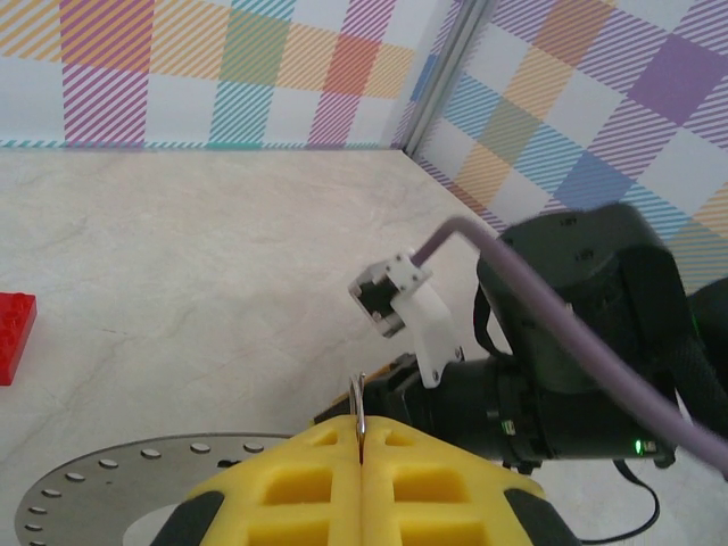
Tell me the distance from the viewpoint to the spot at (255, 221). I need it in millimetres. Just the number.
509

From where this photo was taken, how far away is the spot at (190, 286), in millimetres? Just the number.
401

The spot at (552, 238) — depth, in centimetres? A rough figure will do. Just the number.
19

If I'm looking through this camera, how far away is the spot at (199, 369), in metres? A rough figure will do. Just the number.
0.34

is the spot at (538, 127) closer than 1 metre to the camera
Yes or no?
yes

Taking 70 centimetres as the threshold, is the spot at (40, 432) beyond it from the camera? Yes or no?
no

